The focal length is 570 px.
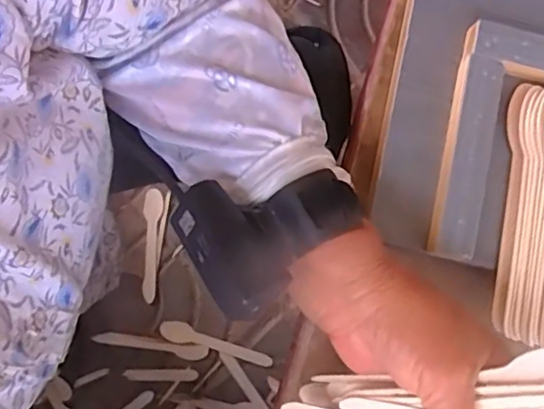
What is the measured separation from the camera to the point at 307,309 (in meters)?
0.310

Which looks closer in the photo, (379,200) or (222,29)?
(222,29)

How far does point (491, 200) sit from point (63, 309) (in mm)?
260

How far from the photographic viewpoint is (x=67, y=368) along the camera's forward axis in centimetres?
74.2

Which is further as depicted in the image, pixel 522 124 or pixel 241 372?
pixel 241 372

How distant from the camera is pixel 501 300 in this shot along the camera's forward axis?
0.350 metres

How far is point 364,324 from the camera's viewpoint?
28.3cm

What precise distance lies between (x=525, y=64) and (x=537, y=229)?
0.336 feet

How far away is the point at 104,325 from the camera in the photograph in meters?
0.757

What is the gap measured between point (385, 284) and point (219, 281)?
8.2cm

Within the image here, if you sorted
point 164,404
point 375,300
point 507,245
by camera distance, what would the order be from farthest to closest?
point 164,404 → point 507,245 → point 375,300

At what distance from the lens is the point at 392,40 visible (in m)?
0.387

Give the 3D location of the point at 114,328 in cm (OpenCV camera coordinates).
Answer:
(-20.8, 16.4, 75.8)

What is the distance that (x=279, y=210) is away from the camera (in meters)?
0.297

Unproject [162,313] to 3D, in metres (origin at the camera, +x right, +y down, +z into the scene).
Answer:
(-0.146, 0.145, 0.764)

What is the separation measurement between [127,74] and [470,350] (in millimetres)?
228

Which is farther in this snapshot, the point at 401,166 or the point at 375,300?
the point at 401,166

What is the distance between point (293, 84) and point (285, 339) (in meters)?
0.507

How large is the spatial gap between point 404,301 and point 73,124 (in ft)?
0.612

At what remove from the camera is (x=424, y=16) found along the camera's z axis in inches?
14.62

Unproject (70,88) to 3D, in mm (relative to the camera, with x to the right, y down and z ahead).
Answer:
(-103, -59, 294)

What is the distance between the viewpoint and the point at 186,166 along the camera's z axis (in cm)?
33.0

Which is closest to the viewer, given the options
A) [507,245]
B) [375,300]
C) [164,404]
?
[375,300]
